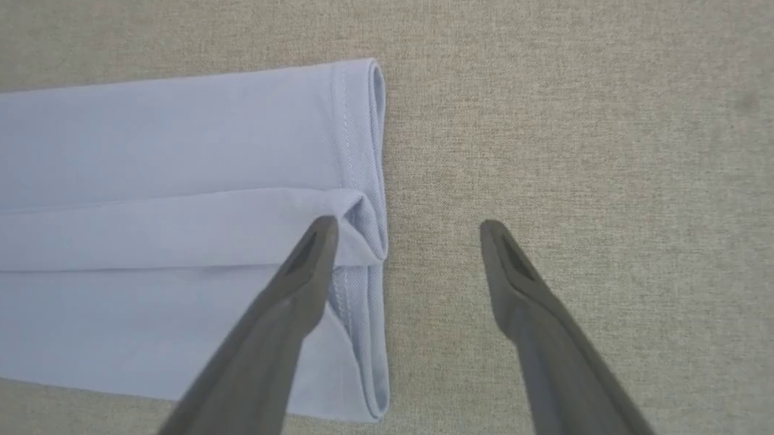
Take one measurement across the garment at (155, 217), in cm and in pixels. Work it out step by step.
True size ~ 15.2 cm
Opposite edges: (155, 80), (157, 396)
Size in pixels = sqrt((157 - 155)**2 + (396 - 80)**2) = 316 px
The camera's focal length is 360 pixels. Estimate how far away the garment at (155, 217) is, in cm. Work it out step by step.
Distance from the camera = focal length * true size / size in pixels = 360 * 15.2 / 316 = 17.3 cm
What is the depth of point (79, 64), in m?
0.185
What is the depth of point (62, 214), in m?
0.165
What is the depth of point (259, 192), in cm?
15.4
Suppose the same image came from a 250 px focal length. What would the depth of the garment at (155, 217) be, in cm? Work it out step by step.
Distance from the camera = focal length * true size / size in pixels = 250 * 15.2 / 316 = 12.0 cm
